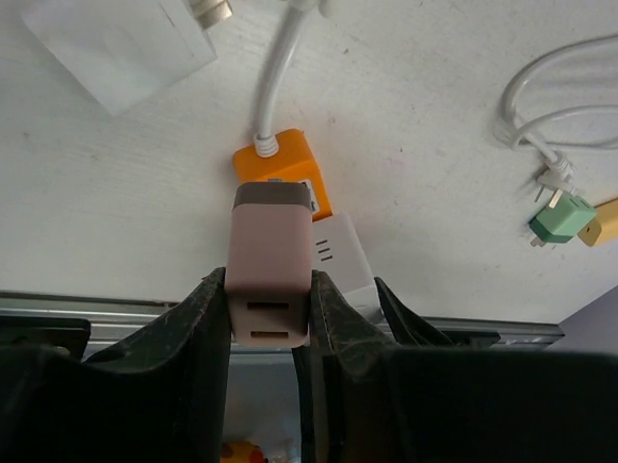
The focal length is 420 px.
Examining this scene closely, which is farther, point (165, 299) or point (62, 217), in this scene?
point (165, 299)

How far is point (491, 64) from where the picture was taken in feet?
0.897

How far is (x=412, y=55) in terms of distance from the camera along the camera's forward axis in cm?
25.0

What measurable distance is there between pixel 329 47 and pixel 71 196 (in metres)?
0.176

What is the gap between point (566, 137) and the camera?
35.6cm

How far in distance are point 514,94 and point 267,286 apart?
0.252 metres

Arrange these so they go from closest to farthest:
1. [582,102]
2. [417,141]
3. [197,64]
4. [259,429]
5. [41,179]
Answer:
[197,64]
[41,179]
[417,141]
[582,102]
[259,429]

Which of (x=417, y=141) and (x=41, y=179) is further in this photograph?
(x=417, y=141)

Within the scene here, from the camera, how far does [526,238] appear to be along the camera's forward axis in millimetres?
471

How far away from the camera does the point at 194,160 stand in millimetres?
257

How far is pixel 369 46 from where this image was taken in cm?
23.6

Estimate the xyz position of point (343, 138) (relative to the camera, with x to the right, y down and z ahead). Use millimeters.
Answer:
(23, -62, 282)

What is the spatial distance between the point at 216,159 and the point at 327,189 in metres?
0.090

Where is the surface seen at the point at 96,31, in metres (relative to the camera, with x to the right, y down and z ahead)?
(-0.084, -0.079, 0.159)

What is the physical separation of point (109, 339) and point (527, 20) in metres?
0.408

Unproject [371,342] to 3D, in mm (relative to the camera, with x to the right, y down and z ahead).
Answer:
(12, 22, 84)

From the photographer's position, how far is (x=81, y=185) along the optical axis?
0.802 ft

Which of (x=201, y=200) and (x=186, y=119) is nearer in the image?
(x=186, y=119)

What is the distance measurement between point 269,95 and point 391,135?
0.097m

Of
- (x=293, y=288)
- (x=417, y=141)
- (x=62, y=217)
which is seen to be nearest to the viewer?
(x=293, y=288)

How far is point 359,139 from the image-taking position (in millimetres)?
287

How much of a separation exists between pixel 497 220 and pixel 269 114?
0.919ft

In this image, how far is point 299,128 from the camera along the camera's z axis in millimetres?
264
